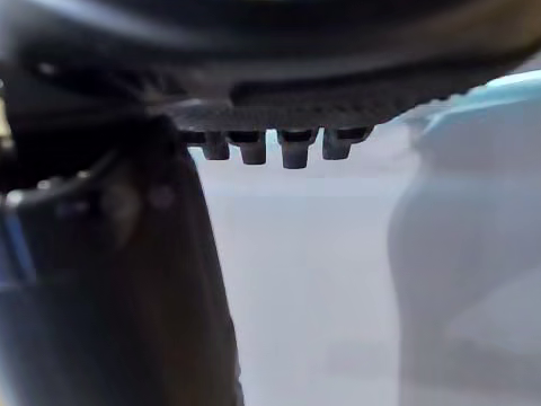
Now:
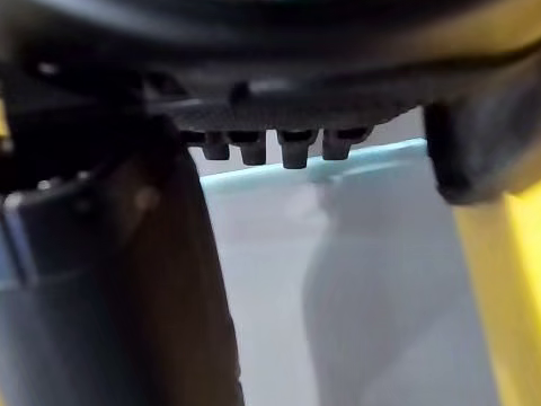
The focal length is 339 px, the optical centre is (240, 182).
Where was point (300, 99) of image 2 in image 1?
on the gripper
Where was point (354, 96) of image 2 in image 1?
on the gripper
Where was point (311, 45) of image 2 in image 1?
on the gripper
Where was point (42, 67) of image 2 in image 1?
on the gripper
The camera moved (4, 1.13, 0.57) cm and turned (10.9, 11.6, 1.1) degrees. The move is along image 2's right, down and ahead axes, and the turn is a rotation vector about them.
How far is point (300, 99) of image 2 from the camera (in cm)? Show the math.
In image 1: it moves with the camera, so can't triangulate
Estimated depth ≈ 6.1 cm
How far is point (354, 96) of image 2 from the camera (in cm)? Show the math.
In image 1: it moves with the camera, so can't triangulate
Estimated depth ≈ 6.1 cm
